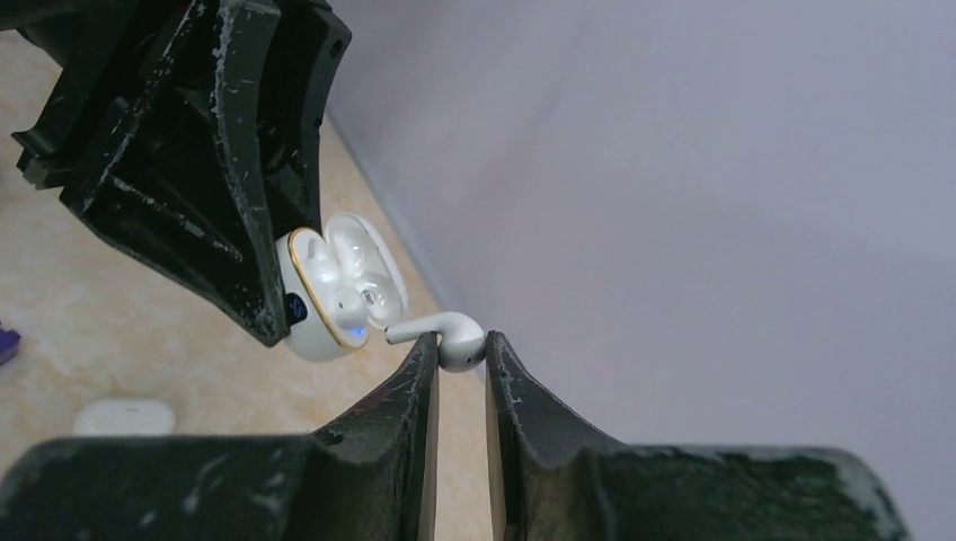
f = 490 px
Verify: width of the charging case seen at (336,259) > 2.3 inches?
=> No.
